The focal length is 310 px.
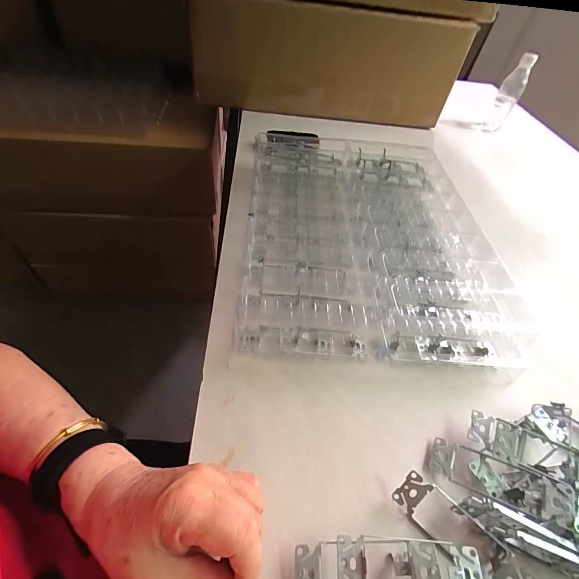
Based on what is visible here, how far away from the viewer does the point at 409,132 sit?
29.62 inches

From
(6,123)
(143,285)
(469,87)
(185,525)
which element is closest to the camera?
(185,525)

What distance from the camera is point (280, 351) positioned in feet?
1.188

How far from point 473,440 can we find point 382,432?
8.5 cm

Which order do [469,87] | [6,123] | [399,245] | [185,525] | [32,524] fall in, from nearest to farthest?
[185,525], [32,524], [399,245], [6,123], [469,87]

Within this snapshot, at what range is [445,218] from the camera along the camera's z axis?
1.588 feet

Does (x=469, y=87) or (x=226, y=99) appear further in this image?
(x=469, y=87)

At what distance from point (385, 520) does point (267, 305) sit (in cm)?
24.4

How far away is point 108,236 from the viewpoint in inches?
39.28

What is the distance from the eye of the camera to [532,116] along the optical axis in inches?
31.74

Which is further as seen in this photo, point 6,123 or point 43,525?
point 6,123

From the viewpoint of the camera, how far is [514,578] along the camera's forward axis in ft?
0.788

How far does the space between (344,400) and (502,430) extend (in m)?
0.151

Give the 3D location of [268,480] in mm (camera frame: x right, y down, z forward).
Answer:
(-19, 171, 281)

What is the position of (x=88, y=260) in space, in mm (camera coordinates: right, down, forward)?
(-681, -98, 1059)

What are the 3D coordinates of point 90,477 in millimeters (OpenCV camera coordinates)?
(-151, 143, 238)

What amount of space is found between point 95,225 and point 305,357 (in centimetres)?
90.3

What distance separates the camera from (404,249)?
18.14 inches

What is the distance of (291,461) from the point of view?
0.960 feet

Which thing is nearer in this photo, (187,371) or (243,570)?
(243,570)

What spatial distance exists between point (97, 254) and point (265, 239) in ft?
2.764

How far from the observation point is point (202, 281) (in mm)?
1191

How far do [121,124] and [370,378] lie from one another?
2.811 ft
